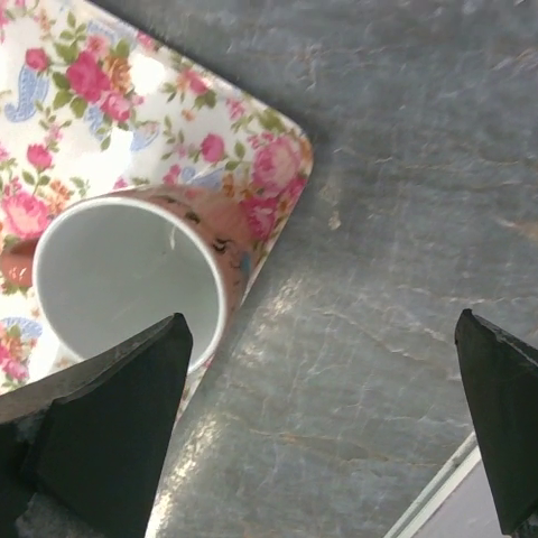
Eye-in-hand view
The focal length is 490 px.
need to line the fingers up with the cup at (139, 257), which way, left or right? left
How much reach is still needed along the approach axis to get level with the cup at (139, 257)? 8.5 cm
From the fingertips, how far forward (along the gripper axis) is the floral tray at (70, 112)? 16.4 cm
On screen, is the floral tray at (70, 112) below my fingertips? no
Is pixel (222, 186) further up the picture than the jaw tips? yes
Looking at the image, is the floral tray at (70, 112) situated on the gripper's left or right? left
